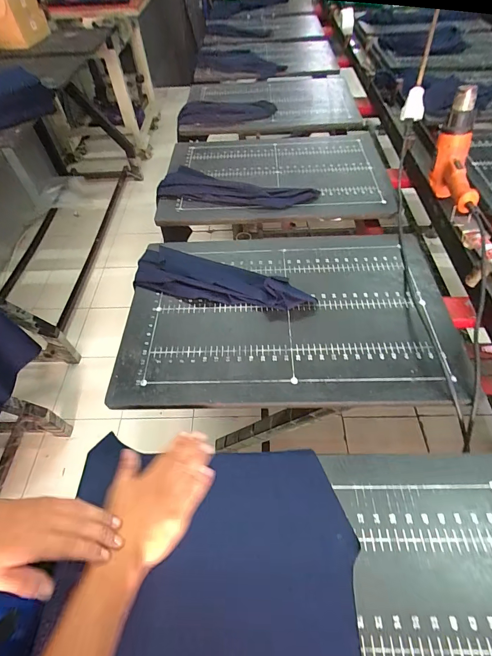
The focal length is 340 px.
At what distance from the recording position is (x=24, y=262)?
7.839 feet

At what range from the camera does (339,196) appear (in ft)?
2.802

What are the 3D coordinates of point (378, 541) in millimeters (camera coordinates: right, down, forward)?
(162, 262, 417)

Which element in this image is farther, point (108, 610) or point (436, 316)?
point (436, 316)

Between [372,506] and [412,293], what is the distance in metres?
0.399

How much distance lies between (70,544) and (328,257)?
644 millimetres

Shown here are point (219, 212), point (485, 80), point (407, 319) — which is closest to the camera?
point (407, 319)

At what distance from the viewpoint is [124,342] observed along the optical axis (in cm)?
62.6

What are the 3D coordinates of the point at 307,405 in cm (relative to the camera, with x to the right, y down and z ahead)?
(9.7, 12.2, 53.3)

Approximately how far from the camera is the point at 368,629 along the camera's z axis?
1.211 ft

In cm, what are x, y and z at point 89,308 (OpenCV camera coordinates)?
(-91.5, -11.3, 198.2)

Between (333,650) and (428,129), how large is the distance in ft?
4.637

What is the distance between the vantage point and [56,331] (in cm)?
148.9

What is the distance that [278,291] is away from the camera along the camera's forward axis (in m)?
0.641

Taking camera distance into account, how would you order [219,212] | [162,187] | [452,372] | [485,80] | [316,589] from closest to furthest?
[316,589] → [452,372] → [219,212] → [162,187] → [485,80]

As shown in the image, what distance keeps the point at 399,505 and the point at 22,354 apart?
1.080 metres

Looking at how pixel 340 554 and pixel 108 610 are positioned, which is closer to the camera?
pixel 108 610

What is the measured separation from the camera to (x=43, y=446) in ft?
4.780

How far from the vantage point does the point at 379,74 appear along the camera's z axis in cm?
118.4

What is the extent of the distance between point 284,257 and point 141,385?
398 millimetres

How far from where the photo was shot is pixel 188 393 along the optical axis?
21.47 inches

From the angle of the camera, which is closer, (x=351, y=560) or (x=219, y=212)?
(x=351, y=560)

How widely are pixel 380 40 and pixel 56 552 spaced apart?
2.245 metres
